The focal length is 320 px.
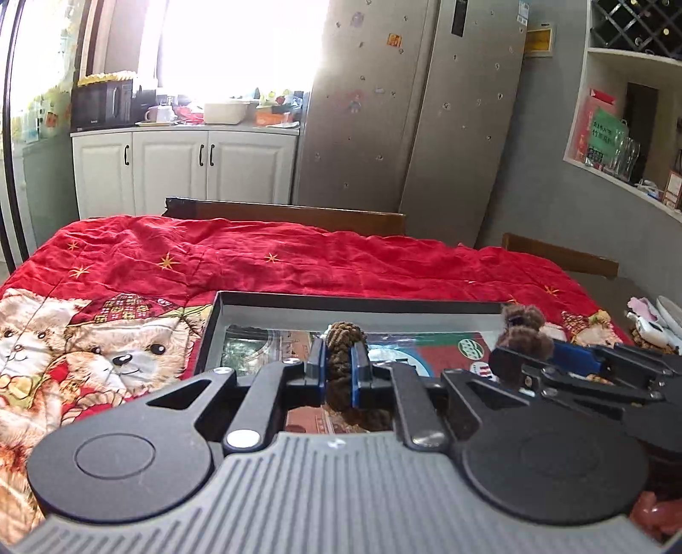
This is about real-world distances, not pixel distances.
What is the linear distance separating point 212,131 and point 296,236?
1280 millimetres

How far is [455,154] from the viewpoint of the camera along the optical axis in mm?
1257

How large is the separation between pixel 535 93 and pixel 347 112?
0.90m

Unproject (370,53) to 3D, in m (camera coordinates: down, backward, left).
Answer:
(-0.831, -1.003, -0.125)

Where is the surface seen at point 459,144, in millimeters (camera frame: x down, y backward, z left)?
(-551, -1237, -531)

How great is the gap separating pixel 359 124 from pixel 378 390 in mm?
1225

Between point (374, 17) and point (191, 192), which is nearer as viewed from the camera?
point (374, 17)

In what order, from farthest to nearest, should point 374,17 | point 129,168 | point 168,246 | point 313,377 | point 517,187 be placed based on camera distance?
point 129,168 → point 517,187 → point 374,17 → point 168,246 → point 313,377

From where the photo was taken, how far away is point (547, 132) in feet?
3.46

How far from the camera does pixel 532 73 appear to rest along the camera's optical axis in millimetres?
1073

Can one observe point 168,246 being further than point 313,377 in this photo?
Yes

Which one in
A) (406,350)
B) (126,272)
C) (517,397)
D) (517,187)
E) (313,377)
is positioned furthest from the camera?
(517,187)

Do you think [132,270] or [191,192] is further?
[191,192]

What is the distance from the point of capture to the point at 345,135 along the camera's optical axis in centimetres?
116.9

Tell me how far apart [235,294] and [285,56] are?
189.8 centimetres

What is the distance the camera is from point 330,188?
50.30 inches

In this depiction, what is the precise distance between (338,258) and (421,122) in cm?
101.0

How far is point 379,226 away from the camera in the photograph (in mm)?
580

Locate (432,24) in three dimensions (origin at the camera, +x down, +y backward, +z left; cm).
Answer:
(-99.1, -94.8, -38.0)

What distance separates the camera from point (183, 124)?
1375mm

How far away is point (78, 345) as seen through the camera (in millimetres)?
216

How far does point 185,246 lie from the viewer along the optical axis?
380mm

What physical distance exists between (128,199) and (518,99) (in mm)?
2112
